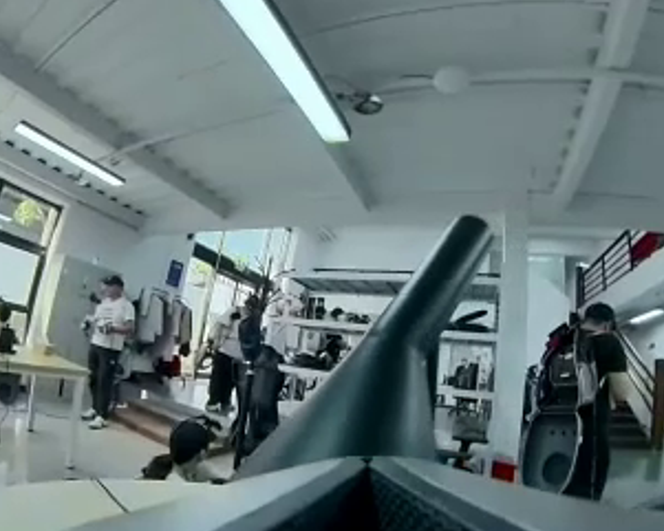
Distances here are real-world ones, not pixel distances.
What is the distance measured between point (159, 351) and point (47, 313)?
1.512 m

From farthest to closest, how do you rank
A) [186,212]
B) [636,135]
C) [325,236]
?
[325,236]
[186,212]
[636,135]

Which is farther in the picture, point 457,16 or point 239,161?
point 239,161

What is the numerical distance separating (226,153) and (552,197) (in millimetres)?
2605

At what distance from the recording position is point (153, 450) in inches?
88.57

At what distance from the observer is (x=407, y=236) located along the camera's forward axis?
4.896m

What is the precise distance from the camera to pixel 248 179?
115.06 inches

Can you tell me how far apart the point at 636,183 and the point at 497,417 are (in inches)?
79.95

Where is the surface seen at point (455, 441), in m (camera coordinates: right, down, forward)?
(0.724, 1.042, 1.729)

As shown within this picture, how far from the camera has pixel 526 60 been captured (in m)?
1.340

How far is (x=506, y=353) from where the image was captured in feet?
6.778

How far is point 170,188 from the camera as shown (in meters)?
2.873

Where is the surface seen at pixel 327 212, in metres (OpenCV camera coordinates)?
(-0.042, -0.486, 3.034)

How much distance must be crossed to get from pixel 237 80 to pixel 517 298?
234.8 cm

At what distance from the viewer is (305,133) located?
7.268 ft

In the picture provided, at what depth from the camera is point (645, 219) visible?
6.586ft

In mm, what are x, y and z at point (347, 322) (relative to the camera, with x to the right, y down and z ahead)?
(114, 428, 2438)

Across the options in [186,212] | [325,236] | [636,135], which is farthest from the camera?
[325,236]

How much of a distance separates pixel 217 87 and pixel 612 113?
2.322 m

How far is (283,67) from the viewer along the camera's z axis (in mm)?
1339

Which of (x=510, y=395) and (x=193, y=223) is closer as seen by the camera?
(x=510, y=395)

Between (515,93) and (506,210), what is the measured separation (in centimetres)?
105.4

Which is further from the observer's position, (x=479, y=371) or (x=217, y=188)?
(x=217, y=188)
